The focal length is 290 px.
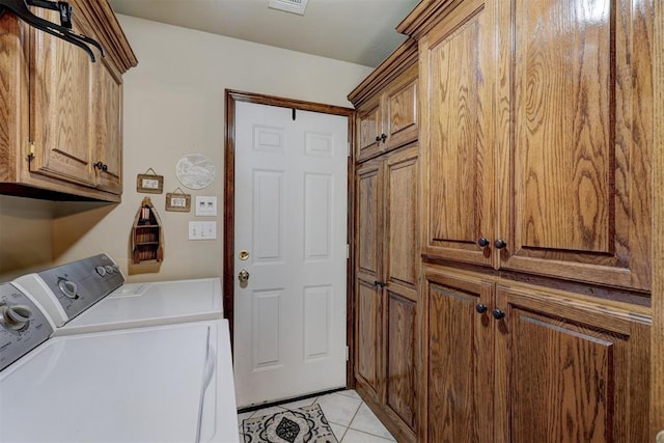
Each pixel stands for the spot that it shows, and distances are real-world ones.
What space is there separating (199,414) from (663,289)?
3.17 ft

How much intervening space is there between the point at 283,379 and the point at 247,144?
1.67m

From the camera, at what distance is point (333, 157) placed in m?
2.23

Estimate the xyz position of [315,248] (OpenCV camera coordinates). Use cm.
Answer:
(-12, 20, 220)

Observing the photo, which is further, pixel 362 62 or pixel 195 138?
pixel 362 62

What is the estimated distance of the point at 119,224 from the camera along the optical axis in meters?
1.76

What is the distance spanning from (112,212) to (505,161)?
2027mm

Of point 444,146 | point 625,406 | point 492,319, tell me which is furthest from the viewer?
point 444,146

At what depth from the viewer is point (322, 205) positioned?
2.21m

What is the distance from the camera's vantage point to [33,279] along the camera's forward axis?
107cm

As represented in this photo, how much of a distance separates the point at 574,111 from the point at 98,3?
5.80 ft

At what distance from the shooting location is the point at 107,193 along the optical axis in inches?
60.5

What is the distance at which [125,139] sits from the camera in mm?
1766

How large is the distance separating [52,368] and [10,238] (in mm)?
922

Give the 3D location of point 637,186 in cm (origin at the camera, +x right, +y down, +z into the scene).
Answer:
(65, -7, 62)

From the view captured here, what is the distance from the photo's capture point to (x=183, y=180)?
6.12ft

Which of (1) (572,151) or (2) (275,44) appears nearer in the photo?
(1) (572,151)

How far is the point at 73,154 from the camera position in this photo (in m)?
1.11

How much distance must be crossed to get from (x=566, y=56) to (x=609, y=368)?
2.52 feet

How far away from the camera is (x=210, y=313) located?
1.21 metres

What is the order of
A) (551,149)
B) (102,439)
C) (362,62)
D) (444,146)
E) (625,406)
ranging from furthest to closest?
1. (362,62)
2. (444,146)
3. (551,149)
4. (625,406)
5. (102,439)

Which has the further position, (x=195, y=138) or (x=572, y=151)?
(x=195, y=138)

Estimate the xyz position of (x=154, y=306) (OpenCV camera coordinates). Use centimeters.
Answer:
(-77, 37, 128)
